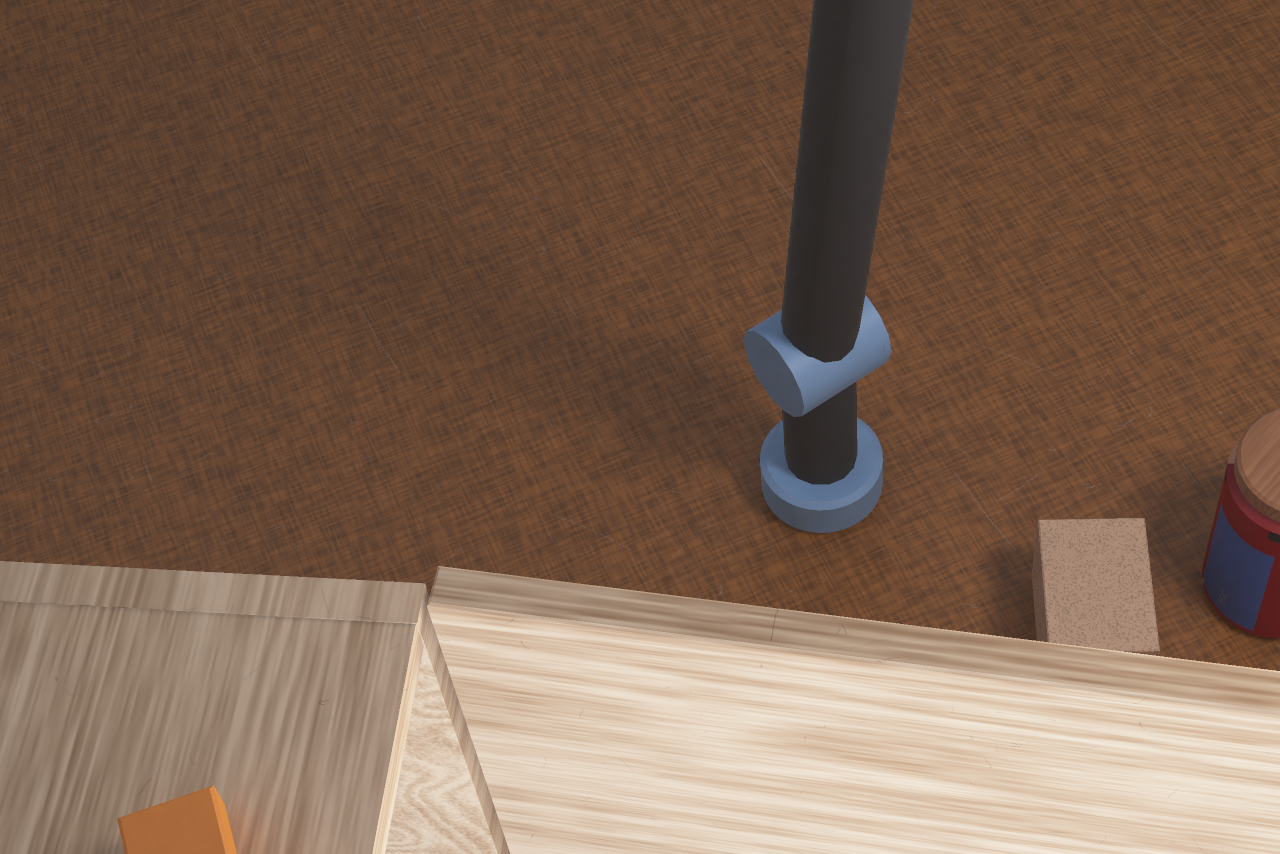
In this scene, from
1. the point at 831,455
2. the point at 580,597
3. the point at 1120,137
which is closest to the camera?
the point at 580,597

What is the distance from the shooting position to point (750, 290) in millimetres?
1514

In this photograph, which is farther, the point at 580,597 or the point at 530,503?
the point at 530,503

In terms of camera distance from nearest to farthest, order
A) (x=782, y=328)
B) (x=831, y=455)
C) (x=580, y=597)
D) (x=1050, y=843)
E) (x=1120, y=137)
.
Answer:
(x=580, y=597) < (x=1050, y=843) < (x=782, y=328) < (x=831, y=455) < (x=1120, y=137)

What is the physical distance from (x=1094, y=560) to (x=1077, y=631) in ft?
0.162

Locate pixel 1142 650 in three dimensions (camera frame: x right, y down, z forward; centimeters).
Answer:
(28.8, 12.8, 126.0)

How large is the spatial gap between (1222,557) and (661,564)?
13.59 inches

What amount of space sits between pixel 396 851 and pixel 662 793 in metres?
0.119

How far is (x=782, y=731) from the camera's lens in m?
0.676

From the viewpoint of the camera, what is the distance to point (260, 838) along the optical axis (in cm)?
61.3

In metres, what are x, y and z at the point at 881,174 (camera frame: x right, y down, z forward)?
(0.122, -0.128, 1.114)

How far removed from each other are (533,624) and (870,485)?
29.54 inches

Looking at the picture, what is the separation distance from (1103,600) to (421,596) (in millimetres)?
713

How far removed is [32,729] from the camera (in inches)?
25.16

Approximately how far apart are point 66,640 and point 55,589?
1.9 cm

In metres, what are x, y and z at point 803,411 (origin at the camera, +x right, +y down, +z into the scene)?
(0.095, -0.009, 1.279)

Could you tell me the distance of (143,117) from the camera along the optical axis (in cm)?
165.7

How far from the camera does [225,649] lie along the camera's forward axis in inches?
25.54

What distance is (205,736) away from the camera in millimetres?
633

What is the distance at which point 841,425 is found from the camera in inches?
52.36

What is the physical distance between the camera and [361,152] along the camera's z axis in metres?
1.618

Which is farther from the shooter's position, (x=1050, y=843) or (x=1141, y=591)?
(x=1141, y=591)
